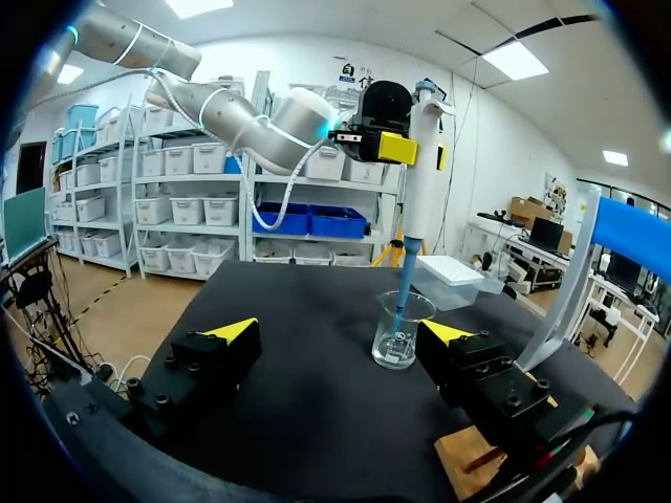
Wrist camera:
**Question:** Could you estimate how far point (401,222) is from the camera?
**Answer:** 5.4 ft

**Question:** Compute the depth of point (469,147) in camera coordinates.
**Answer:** 7.1 ft

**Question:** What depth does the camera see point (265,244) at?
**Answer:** 6.2 ft

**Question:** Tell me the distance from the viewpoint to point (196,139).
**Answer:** 5.4 ft

